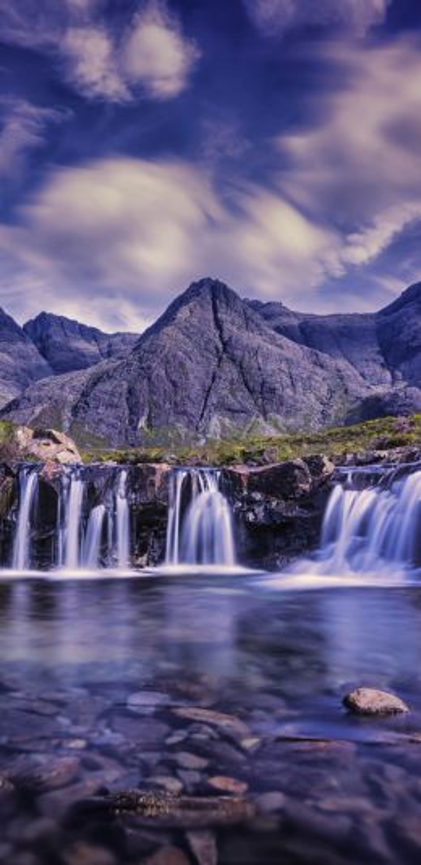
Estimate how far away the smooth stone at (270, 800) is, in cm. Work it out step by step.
Edge pixels: (255, 802), (286, 802)
Physical size: about 29.2 cm
Size in the image = 286 - 255 = 31 px
Focal length: about 660 px
Depth = focal length * physical size / size in the image = 660 * 29.2 / 31 = 621.7 cm
